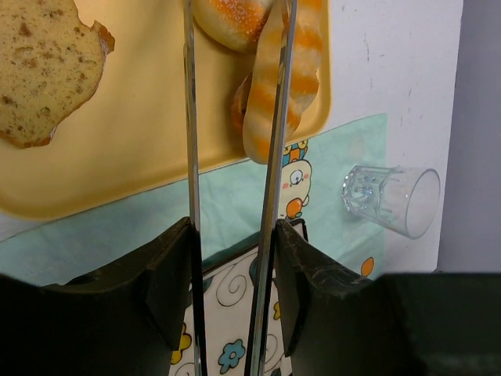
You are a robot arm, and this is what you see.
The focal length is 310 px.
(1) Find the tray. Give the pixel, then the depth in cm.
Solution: (141, 157), 23 cm
